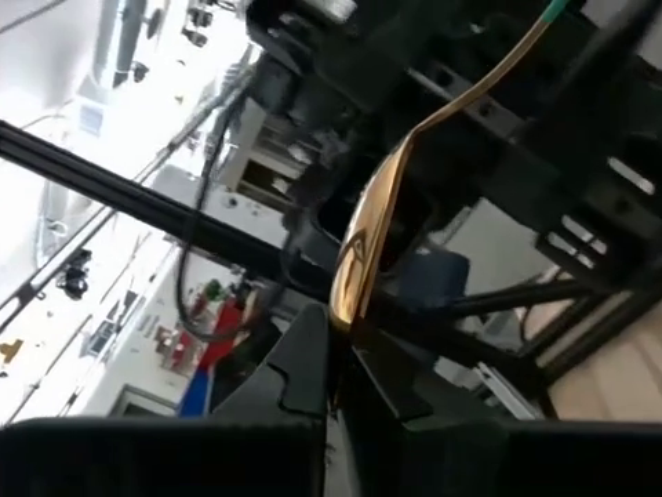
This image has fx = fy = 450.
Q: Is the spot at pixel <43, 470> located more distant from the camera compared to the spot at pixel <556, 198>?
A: no
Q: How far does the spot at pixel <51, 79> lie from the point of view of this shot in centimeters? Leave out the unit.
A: 301.9
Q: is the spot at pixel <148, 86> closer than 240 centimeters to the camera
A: no
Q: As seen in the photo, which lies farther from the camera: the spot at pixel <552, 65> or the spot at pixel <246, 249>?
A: spot at pixel <246, 249>
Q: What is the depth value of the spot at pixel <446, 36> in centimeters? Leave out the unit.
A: 17.3
